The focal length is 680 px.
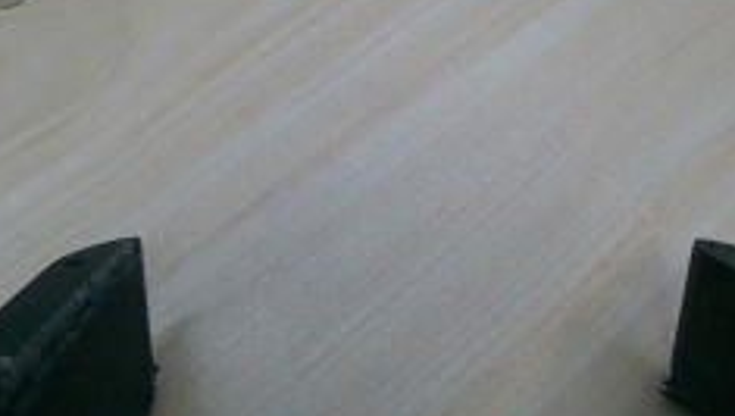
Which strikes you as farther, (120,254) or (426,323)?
(426,323)

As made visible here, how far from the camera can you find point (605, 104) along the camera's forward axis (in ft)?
0.430

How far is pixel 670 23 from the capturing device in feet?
0.466

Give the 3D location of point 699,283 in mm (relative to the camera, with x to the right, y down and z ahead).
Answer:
(42, 10, 86)

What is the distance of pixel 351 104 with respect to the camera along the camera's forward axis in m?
0.130

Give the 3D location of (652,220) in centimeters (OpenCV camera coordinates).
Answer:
(4.9, 0.2, 11.9)

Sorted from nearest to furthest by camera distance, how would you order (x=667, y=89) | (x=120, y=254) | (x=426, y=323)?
(x=120, y=254), (x=426, y=323), (x=667, y=89)

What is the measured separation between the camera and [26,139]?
124 millimetres

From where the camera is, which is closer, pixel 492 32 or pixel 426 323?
pixel 426 323

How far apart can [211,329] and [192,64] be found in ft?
0.182

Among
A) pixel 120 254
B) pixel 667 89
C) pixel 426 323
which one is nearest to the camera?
pixel 120 254

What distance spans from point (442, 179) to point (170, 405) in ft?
0.194

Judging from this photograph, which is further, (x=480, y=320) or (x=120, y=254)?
(x=480, y=320)

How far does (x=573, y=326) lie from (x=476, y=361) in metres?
0.017

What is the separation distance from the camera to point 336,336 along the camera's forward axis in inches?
4.21

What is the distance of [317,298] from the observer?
11.0cm

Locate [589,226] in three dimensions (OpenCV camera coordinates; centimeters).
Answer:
(3.8, 0.3, 11.8)

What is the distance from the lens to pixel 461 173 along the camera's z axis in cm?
12.3

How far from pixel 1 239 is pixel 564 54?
0.361ft

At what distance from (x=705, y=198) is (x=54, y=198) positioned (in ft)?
0.376

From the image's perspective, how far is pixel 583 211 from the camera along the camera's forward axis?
0.119m

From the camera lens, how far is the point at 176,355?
10.5 centimetres

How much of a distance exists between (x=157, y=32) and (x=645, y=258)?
0.335 ft
